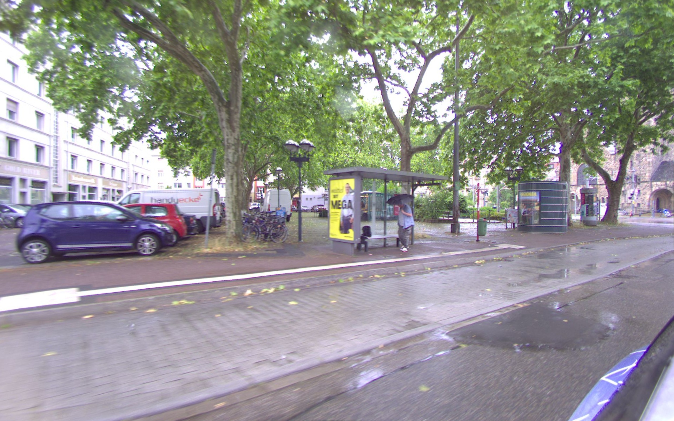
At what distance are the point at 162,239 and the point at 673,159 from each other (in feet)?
311

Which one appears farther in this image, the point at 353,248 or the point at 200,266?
the point at 353,248

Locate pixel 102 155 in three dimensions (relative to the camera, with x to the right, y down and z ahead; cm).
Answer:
(-3063, -658, 4643)

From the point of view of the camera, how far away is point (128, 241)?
9.16 metres

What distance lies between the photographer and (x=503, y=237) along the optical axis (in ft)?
53.1

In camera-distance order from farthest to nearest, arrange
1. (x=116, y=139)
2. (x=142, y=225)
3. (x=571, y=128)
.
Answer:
(x=116, y=139) → (x=571, y=128) → (x=142, y=225)

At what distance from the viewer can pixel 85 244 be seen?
8.81 meters

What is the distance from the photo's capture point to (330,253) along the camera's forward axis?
10.3m

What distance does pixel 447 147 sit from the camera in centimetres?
2499

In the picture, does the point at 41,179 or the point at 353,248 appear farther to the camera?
the point at 41,179

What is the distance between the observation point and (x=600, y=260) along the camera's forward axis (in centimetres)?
1091

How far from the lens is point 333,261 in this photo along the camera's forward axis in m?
8.91

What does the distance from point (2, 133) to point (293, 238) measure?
2818cm

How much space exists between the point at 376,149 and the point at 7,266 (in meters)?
64.4

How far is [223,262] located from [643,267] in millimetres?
11419

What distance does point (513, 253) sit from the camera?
39.7 feet

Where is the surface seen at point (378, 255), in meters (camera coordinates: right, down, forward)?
(1.36, 1.38, 10.25)

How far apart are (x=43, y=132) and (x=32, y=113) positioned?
2.23 m

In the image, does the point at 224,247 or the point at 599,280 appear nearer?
the point at 599,280

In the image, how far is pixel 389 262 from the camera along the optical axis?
29.3 feet

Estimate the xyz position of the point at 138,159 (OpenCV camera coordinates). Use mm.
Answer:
(-34323, -8010, 61563)

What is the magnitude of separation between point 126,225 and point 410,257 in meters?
7.71

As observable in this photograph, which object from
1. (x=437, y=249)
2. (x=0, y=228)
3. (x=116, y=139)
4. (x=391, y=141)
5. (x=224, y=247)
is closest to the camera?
(x=0, y=228)
